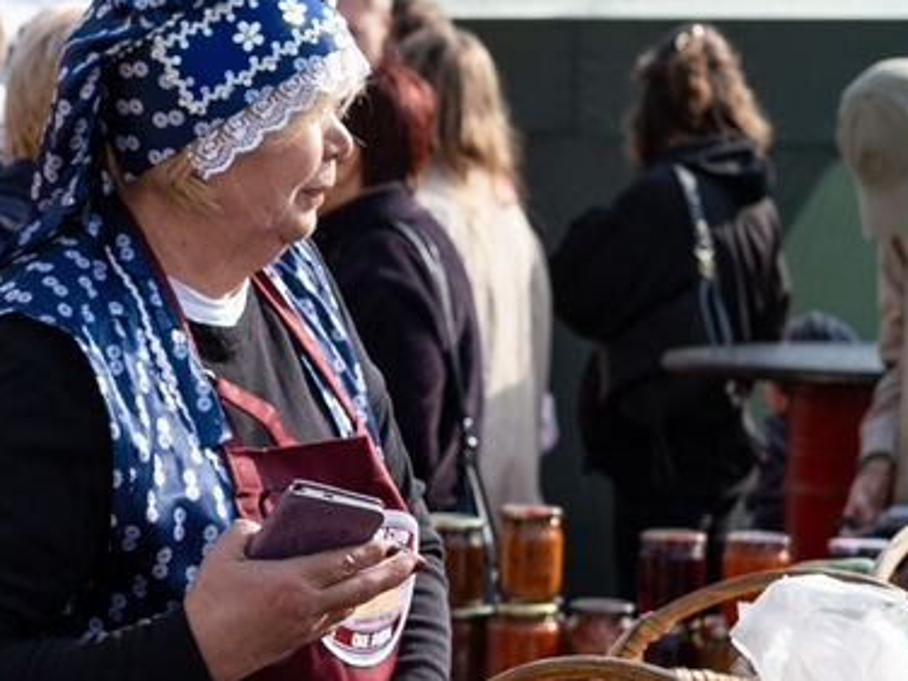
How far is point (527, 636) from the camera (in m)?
3.62
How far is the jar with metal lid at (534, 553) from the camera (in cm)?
381.4
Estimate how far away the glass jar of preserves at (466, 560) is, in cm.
373.0
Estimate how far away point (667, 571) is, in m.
3.83
